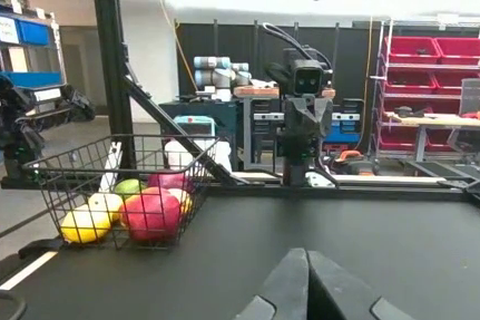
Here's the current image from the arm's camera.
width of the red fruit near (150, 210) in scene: 0.080 m.
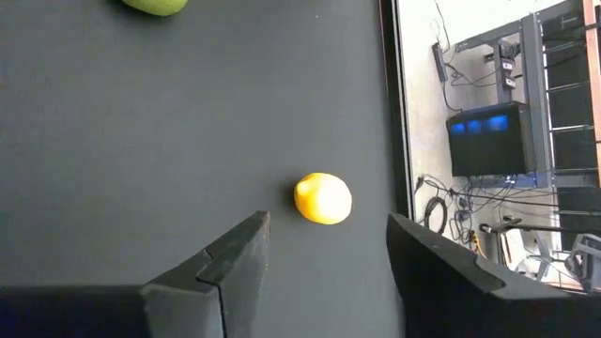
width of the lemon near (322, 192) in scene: 0.062 m.
